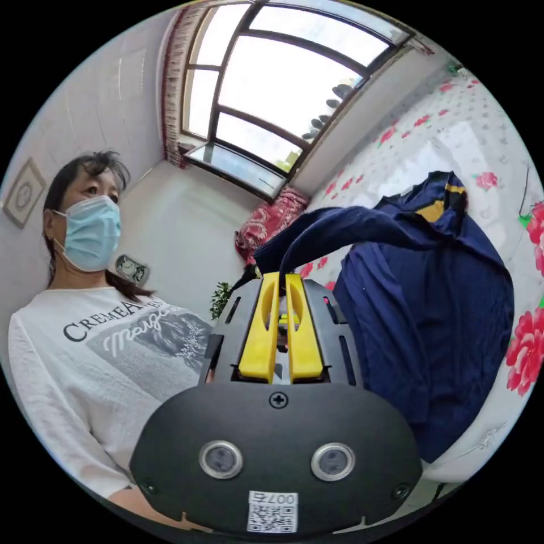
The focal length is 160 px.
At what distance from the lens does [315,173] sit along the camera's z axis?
1556mm

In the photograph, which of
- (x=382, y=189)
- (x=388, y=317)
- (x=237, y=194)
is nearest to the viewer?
(x=388, y=317)

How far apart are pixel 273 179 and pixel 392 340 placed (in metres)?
2.261

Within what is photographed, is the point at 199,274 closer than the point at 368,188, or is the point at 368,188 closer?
the point at 368,188

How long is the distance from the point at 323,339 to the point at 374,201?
0.742 metres

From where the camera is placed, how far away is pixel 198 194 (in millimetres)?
1956

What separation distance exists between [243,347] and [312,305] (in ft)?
0.142

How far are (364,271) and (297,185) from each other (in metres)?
1.783

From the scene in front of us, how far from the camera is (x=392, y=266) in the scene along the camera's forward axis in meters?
0.341

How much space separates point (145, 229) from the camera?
162.6cm

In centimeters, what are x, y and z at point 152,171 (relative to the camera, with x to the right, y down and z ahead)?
(-192.7, -171.2, 174.8)

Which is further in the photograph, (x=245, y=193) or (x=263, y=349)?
(x=245, y=193)

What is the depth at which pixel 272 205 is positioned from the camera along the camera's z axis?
1.785 metres

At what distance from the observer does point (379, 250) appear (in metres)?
0.410

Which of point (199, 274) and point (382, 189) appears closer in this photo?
point (382, 189)

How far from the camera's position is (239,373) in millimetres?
61

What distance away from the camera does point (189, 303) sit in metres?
1.715

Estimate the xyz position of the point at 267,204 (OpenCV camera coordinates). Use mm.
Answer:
(-78, -887, 1786)

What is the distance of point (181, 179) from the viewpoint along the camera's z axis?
6.210 feet

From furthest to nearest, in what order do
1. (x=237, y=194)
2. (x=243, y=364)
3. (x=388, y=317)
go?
(x=237, y=194) > (x=388, y=317) > (x=243, y=364)

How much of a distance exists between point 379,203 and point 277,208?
4.651 feet

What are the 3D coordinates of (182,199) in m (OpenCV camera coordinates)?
(-1.279, -1.123, 1.868)

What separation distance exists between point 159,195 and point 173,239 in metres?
0.771
